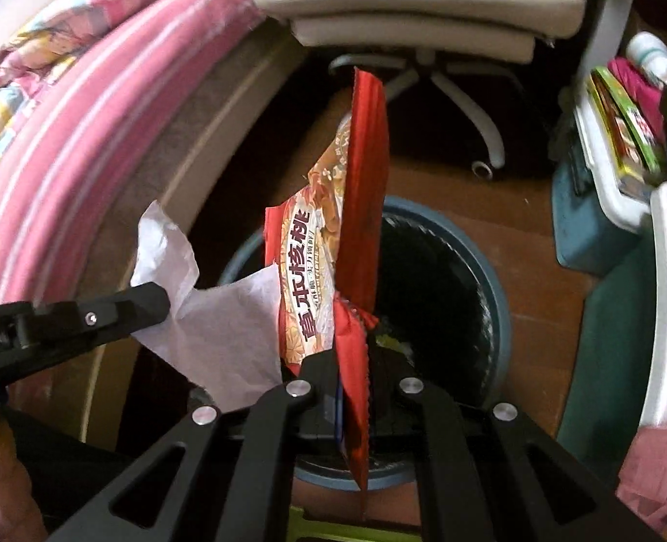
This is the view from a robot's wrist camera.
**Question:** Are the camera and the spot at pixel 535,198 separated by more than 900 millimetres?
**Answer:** no

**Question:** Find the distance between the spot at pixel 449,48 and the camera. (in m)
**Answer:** 0.315

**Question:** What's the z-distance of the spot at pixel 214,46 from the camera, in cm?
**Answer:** 39.3

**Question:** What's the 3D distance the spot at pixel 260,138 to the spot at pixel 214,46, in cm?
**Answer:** 39.3

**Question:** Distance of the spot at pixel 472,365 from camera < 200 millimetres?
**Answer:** no

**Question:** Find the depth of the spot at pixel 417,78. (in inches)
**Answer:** 23.3

